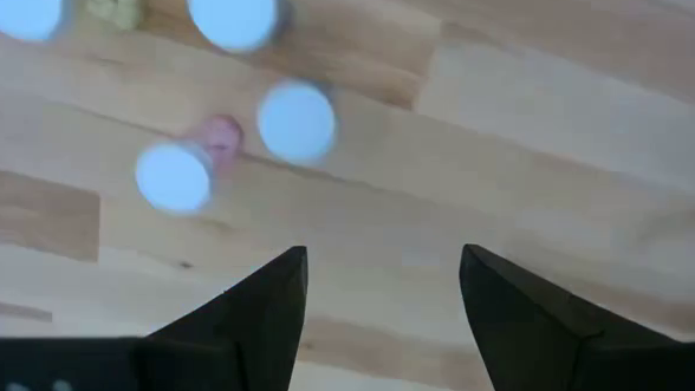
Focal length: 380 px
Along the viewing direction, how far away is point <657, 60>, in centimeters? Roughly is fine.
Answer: Roughly 18 centimeters from the viewpoint.
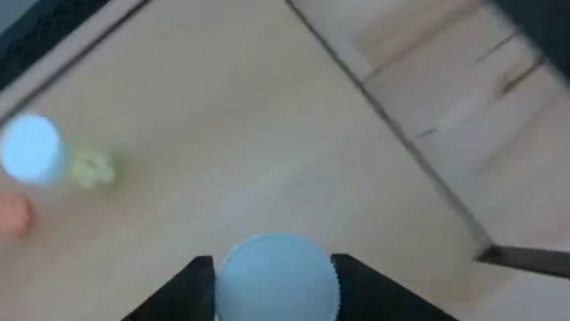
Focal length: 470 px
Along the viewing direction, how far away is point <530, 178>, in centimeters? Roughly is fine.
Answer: Roughly 26 centimeters from the viewpoint.
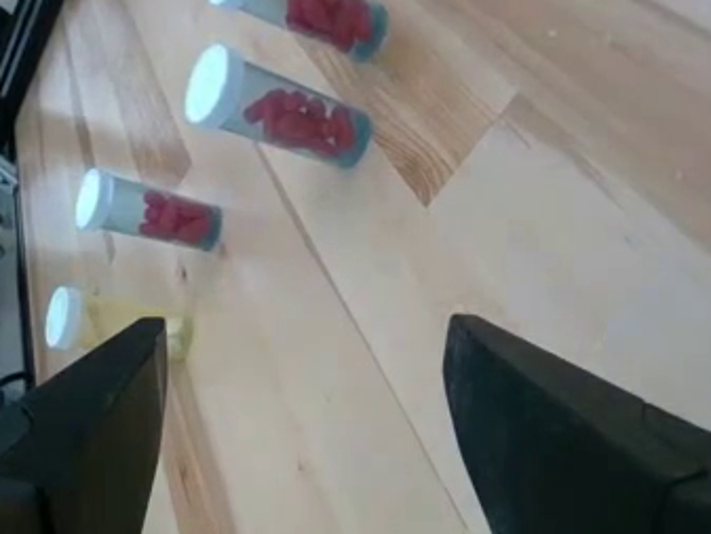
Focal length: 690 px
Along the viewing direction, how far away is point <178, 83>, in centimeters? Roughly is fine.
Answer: Roughly 37 centimeters from the viewpoint.
